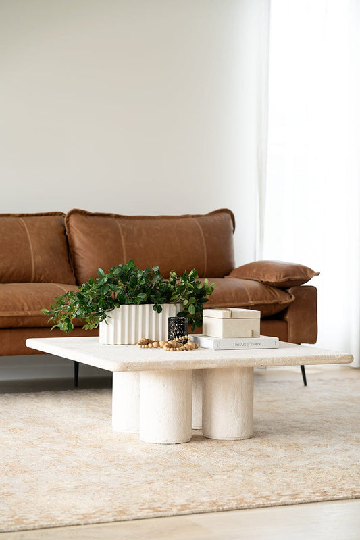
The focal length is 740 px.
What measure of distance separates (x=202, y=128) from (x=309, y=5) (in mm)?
1086

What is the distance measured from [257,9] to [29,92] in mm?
1613

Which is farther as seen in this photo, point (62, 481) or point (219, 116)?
point (219, 116)

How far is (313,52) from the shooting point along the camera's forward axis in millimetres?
4844

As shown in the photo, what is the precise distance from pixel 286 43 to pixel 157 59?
2.84 feet

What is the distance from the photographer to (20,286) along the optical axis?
135 inches

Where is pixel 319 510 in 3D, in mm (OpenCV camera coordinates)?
(327, 562, 1740)

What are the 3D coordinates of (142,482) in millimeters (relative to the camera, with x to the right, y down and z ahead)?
(-98, 552, 1936)

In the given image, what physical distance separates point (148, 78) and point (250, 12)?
85 cm

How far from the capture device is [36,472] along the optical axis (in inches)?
80.4

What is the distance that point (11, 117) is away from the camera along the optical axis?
4258mm

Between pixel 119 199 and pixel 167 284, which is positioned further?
pixel 119 199

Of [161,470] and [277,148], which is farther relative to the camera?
[277,148]

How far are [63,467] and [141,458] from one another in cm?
24

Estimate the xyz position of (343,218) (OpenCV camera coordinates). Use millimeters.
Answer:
(1053, -331, 4793)

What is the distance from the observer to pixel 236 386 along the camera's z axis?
7.96ft

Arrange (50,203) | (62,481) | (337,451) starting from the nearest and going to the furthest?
1. (62,481)
2. (337,451)
3. (50,203)

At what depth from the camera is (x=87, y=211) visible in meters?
4.06

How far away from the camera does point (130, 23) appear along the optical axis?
4562 mm

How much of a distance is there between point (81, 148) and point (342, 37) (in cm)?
187

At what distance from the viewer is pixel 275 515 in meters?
1.70

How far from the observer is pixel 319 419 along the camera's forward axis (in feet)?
9.46

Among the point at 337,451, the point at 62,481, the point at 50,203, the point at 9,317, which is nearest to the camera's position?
the point at 62,481
